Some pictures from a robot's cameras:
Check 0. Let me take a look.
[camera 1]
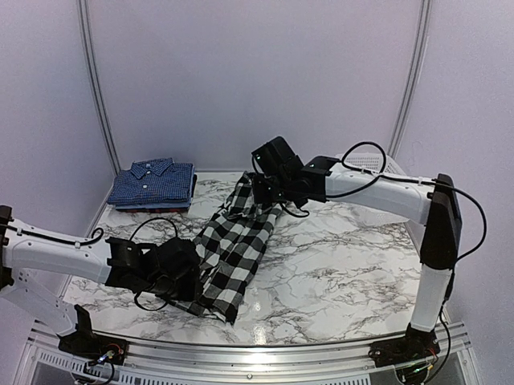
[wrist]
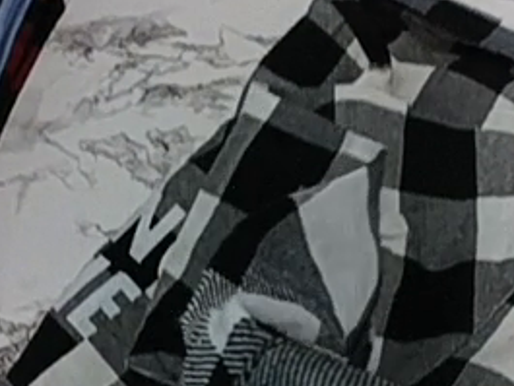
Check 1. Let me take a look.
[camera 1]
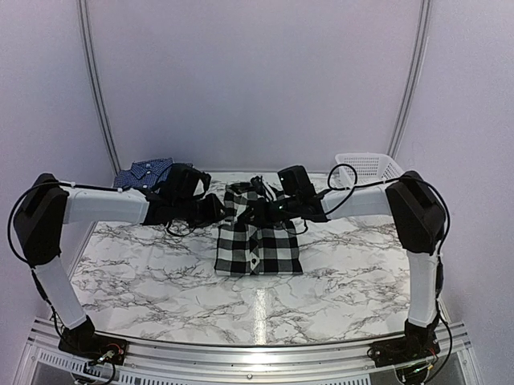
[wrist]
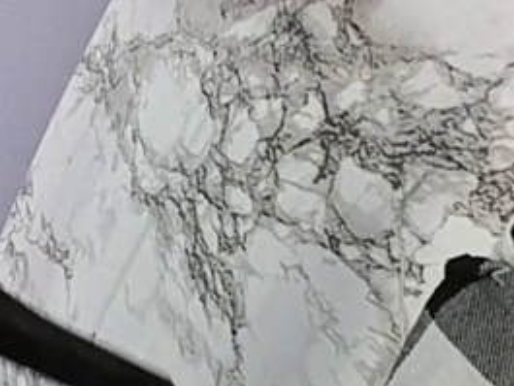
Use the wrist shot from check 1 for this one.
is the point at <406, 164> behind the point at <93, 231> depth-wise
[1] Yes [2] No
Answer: [2]
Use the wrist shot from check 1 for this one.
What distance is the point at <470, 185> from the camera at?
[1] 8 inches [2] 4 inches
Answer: [1]
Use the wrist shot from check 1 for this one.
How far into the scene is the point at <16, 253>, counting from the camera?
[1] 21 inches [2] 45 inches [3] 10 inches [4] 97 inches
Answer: [1]
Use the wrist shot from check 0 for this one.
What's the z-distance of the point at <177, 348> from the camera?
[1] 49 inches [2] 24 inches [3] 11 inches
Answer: [3]
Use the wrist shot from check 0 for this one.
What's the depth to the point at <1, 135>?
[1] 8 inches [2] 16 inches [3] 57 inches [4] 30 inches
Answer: [2]
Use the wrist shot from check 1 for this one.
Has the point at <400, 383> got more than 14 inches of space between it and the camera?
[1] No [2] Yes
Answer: [1]
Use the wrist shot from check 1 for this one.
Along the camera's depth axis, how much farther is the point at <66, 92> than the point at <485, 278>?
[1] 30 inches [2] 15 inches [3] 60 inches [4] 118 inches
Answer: [2]
